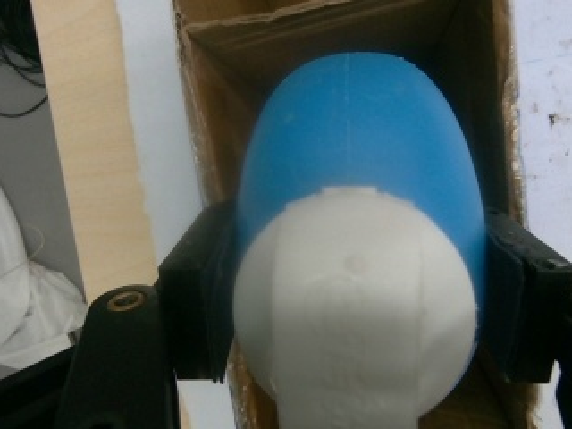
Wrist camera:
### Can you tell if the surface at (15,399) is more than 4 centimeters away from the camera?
yes

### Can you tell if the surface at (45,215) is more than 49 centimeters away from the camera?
yes

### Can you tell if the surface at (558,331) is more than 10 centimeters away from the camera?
no

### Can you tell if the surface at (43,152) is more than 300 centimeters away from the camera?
no

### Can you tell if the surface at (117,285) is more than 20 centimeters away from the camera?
yes

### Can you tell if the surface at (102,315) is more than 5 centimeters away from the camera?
yes

